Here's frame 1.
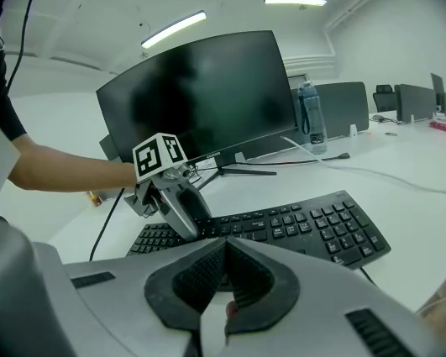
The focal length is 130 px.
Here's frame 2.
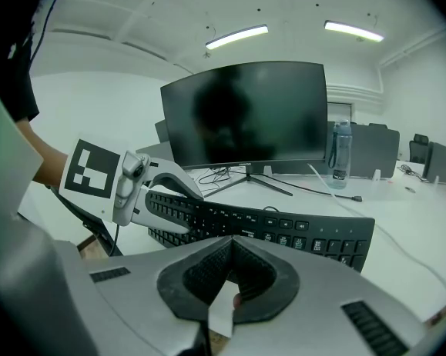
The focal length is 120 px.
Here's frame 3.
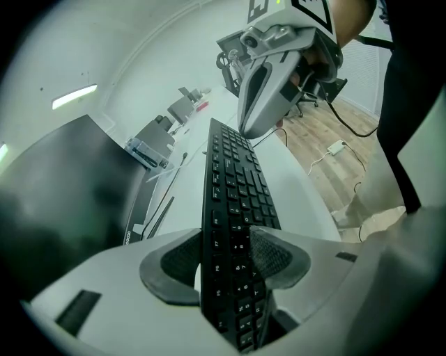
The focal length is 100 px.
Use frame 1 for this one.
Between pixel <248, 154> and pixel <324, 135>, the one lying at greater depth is pixel <248, 154>.
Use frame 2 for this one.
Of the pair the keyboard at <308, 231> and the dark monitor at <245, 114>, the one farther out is the dark monitor.
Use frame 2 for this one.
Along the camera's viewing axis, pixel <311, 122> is 313 mm out.
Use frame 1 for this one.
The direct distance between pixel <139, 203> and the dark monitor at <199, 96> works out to 321 mm.
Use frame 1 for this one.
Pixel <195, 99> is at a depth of 328 mm.
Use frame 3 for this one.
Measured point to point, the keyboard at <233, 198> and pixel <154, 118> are 3789 mm apart.
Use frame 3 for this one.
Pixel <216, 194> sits 125 mm from the camera.
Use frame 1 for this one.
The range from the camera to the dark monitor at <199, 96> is 326 mm.
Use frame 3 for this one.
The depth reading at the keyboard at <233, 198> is 130 mm.
